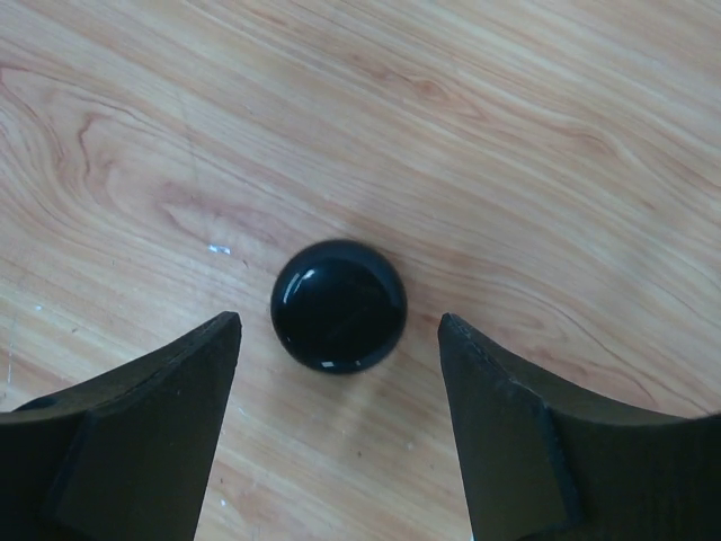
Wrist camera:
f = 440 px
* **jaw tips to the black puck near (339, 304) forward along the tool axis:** 7mm
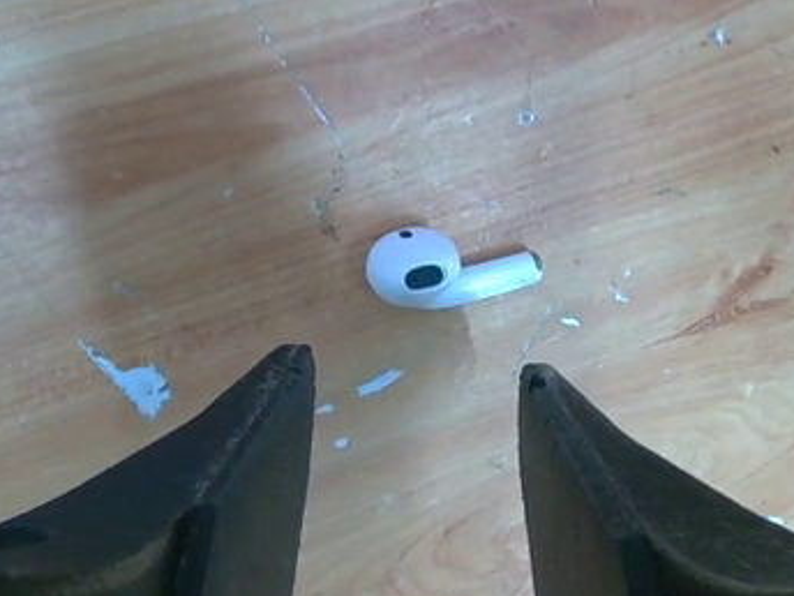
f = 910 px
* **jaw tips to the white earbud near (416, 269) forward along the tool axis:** 19mm
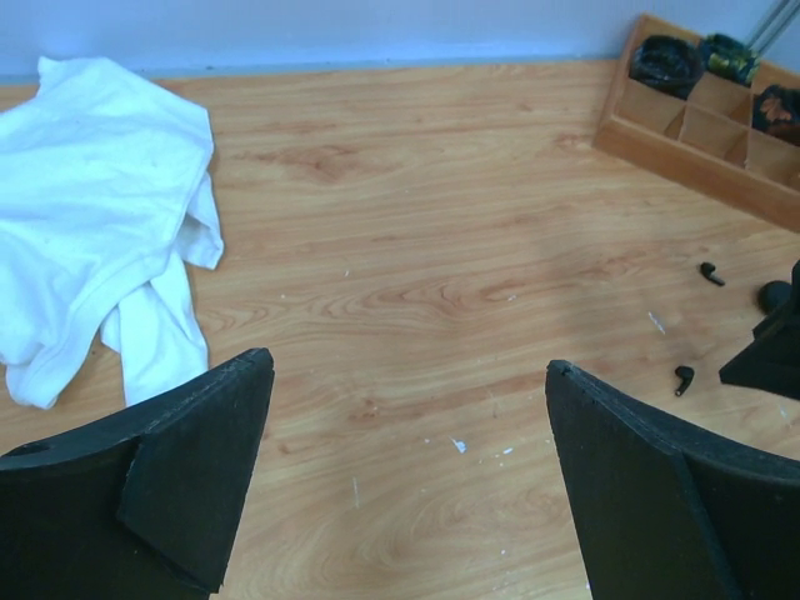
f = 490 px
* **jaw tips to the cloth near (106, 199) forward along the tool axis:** 236mm
